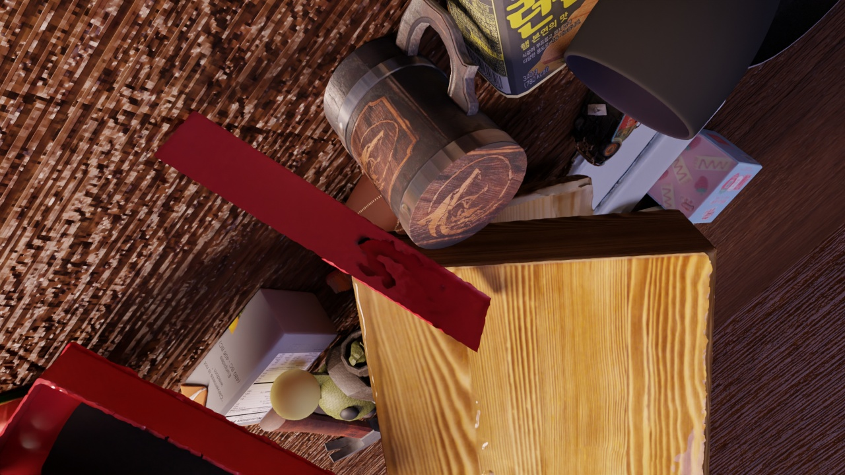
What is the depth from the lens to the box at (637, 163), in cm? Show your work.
Edge pixels: (592, 188), (692, 139)
Actual span across the line of sight: about 12.2 cm
Span in the image = sqrt((692 - 592)^2 + (188 - 139)^2) = 111 px
Focal length: about 610 px
Distance = focal length * actual span / span in the image = 610 * 12.2 / 111 = 67.0 cm
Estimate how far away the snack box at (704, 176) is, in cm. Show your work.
Edge pixels: (724, 137), (663, 208)
Actual span across the line of sight: about 11.6 cm
Span in the image = sqrt((724 - 663)^2 + (208 - 137)^2) = 94 px
Distance = focal length * actual span / span in the image = 610 * 11.6 / 94 = 75.3 cm
